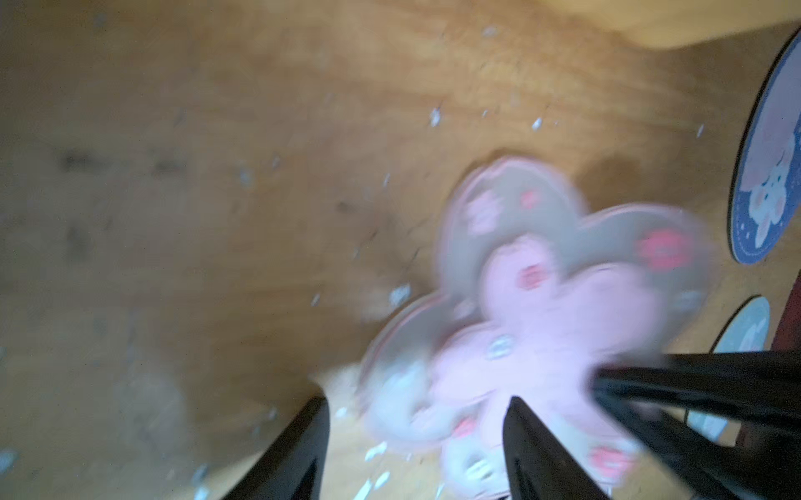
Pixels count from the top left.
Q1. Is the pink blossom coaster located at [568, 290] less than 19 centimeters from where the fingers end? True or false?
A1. true

